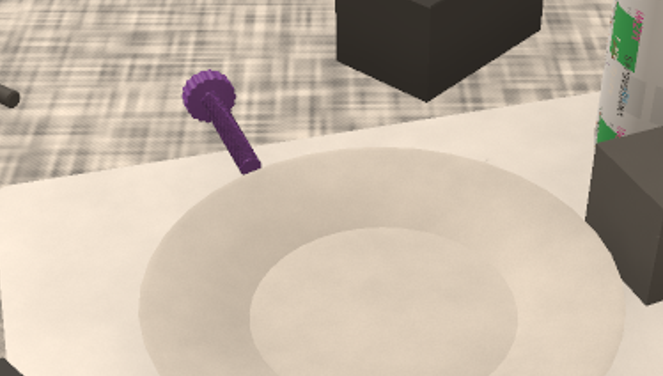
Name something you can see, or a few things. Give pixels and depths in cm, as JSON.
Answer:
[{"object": "box", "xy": [440, 2], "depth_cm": 55.5}]

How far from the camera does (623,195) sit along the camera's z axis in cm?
45.8

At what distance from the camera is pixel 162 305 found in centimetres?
44.3

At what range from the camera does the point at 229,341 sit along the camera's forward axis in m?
0.439

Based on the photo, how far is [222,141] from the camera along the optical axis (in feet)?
1.769

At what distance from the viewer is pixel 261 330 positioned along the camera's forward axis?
449 millimetres

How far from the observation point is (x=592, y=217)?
48.4 cm
